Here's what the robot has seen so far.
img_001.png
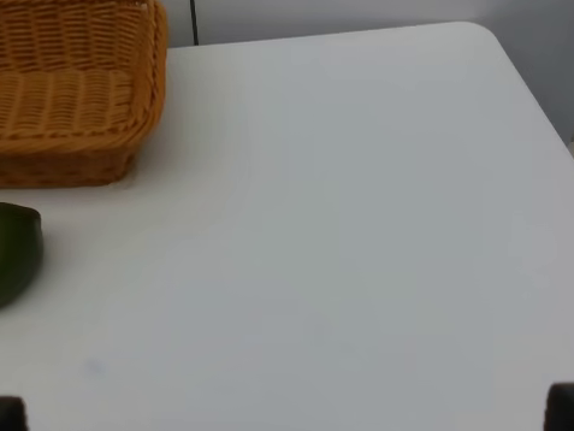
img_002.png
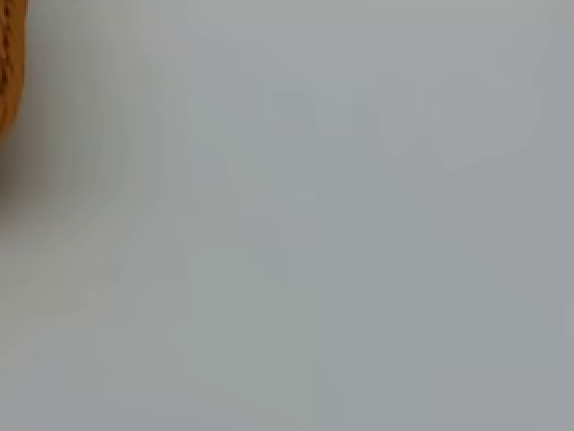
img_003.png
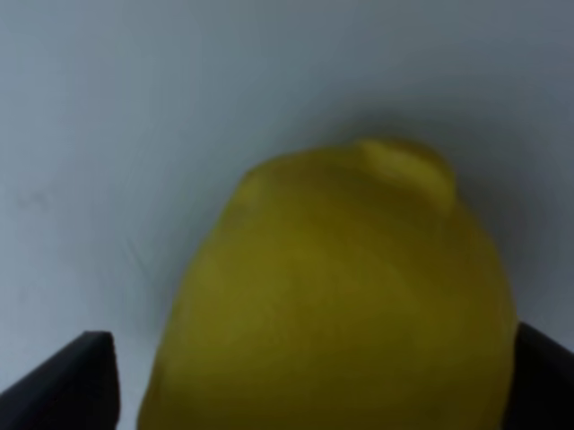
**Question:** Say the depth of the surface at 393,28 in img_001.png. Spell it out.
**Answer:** Seventy-two centimetres.

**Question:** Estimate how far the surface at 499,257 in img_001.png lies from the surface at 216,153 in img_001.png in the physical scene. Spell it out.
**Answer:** Twenty-three centimetres.

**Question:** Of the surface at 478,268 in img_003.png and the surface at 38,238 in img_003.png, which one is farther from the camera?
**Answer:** The surface at 38,238 in img_003.png.

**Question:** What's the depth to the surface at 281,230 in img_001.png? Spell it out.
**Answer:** Fifty-one centimetres.

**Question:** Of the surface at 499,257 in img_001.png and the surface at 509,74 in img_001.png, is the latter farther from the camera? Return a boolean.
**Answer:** True

